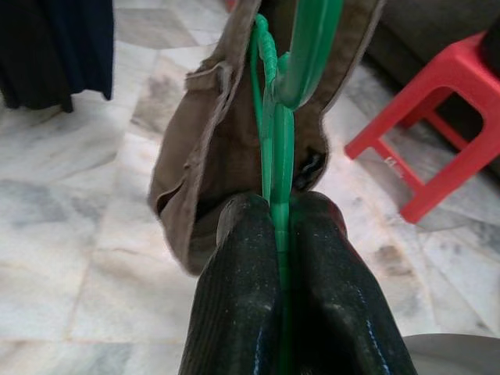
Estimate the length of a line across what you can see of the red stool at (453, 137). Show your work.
Physical span ~ 29.7 cm
Edge pixels: (407, 86), (481, 168)
Span in pixels = sqrt((481 - 407)**2 + (168 - 86)**2) = 110 px
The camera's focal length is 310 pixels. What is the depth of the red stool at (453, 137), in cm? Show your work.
Depth = focal length * physical span / span in pixels = 310 * 29.7 / 110 = 83.7 cm
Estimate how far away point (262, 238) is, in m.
0.067
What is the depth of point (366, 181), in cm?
107.8
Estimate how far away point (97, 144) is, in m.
0.884
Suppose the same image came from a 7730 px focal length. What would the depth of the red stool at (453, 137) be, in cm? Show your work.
Depth = focal length * physical span / span in pixels = 7730 * 29.7 / 110 = 2087.1 cm
